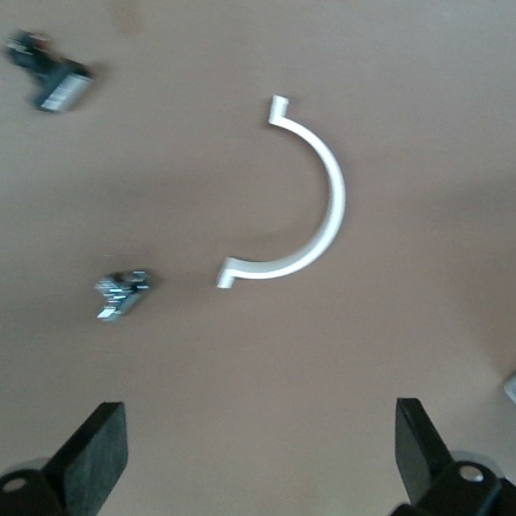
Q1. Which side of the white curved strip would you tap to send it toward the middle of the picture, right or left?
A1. right

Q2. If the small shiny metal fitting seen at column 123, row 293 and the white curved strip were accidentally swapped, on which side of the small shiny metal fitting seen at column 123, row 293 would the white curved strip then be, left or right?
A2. left

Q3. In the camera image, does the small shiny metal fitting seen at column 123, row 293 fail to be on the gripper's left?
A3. no

